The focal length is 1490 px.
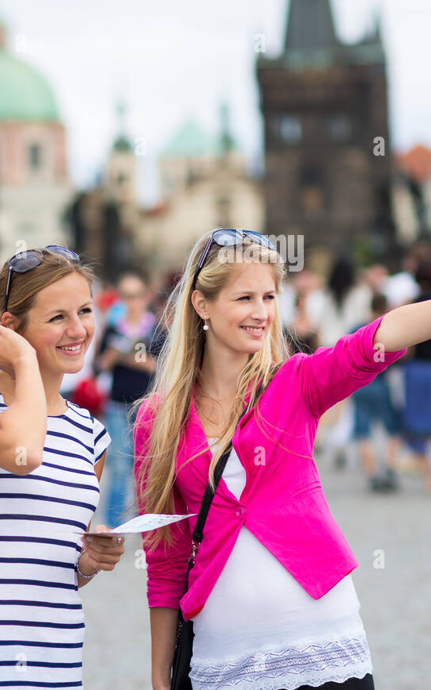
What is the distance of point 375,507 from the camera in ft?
36.6

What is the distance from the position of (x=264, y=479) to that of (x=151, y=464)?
23 centimetres

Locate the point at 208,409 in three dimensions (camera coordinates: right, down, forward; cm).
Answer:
(-1, 12, 287)

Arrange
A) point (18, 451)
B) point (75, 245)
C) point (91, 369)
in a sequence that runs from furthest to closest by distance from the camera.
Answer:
point (75, 245)
point (91, 369)
point (18, 451)

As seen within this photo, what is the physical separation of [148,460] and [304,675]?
19.9 inches

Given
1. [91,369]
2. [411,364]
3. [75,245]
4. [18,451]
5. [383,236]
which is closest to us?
[18,451]

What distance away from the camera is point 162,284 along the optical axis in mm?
12720

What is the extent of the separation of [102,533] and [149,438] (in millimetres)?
277

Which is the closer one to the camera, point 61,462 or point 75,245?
point 61,462

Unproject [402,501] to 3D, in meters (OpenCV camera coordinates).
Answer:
(1.46, 1.22, 11.63)

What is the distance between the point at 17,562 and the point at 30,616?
99 millimetres

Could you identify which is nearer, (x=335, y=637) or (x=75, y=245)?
(x=335, y=637)

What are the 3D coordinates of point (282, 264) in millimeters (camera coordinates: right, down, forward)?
(130, -157, 2876)

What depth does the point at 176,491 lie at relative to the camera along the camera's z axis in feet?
9.39

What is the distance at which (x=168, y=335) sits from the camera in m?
2.98

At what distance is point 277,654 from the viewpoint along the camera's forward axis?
266cm

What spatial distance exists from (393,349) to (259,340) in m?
0.29

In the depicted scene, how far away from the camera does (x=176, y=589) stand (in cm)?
288

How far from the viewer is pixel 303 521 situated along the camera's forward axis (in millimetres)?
2700

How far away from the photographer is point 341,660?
2.66 m

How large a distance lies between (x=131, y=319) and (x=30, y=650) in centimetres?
723

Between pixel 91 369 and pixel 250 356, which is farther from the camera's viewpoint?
pixel 91 369

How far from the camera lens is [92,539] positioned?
2682mm
